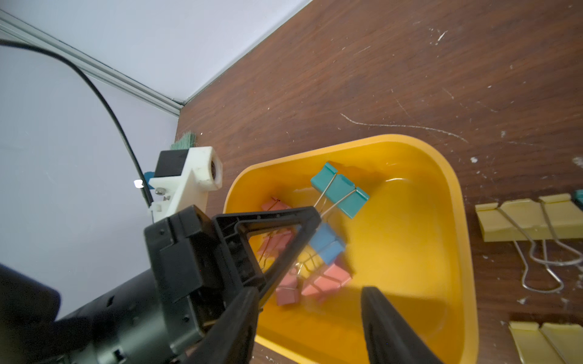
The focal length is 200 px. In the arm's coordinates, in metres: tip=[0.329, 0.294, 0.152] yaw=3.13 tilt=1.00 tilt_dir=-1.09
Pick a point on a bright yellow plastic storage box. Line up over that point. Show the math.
Bright yellow plastic storage box: pixel (405, 235)
Where the gripper would land: (382, 285)
Error right in the picture ≈ 0.028 m
Error up in the picture ≈ 0.040 m
Picture right, in the arm's axes = (cos(yaw), sin(yaw)) = (cos(3.13), sin(3.13)) = (-1.000, 0.012)
Picture up, in the arm's axes = (-sin(yaw), cos(yaw)) = (-0.012, -1.000)
Move = error right · picture right + error up · picture up = 0.028 · (-1.000, 0.012) + 0.040 · (-0.012, -1.000) = (-0.028, -0.040) m
Target = tip + move = (0.329, 0.294) + (-0.028, -0.040) = (0.301, 0.254) m
Distance to move = √((-0.028)² + (-0.040)²) = 0.049 m
Lined up before moving (within 0.02 m)? 0.049 ≥ 0.02, so no
